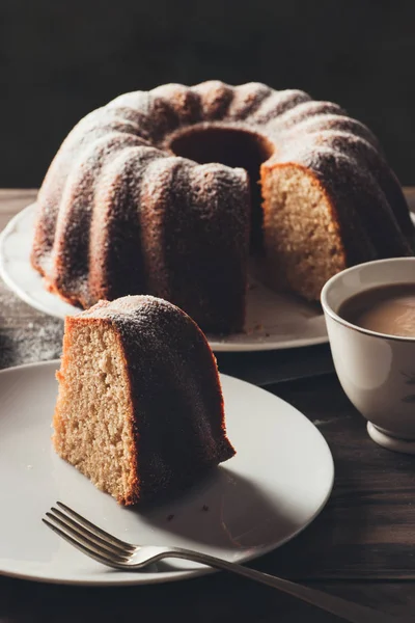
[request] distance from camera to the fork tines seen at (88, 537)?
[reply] 61.2 cm
